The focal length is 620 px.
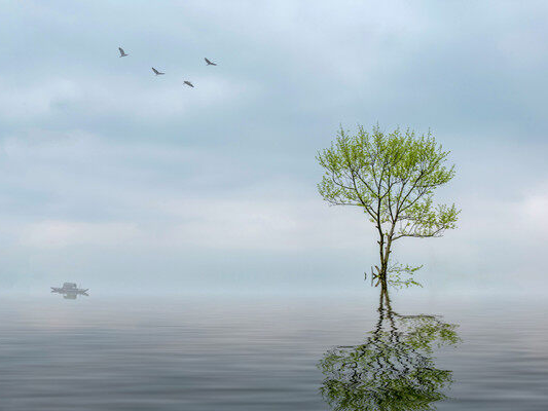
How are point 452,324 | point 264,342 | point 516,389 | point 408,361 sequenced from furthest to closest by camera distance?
point 452,324 → point 264,342 → point 408,361 → point 516,389

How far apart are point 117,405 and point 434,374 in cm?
721

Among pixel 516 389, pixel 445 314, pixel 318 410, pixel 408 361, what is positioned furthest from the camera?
pixel 445 314

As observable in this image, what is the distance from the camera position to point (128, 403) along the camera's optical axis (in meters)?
11.2

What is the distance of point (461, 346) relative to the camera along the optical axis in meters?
20.7

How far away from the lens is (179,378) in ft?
46.4

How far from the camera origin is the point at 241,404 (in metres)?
11.1

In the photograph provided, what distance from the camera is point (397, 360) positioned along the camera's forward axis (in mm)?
16500

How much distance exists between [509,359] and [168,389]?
1040cm

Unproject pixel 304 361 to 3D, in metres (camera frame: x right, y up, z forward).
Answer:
(0.86, -4.33, 17.09)

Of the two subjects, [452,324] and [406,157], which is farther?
[406,157]

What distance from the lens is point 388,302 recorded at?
193 ft

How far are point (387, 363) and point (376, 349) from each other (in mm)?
3231

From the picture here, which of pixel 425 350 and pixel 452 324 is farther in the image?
pixel 452 324

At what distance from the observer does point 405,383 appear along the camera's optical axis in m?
12.7

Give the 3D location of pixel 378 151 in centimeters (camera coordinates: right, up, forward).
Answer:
(1046, 538, 6091)

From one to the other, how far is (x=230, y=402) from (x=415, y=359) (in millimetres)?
7275

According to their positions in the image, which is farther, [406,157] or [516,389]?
[406,157]

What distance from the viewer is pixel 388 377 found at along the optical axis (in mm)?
13512

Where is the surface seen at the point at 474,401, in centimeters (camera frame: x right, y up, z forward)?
(370, -361, 1119)

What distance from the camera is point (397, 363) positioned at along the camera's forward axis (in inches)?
626

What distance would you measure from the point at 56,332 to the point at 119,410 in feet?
70.2

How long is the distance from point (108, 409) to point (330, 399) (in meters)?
3.91
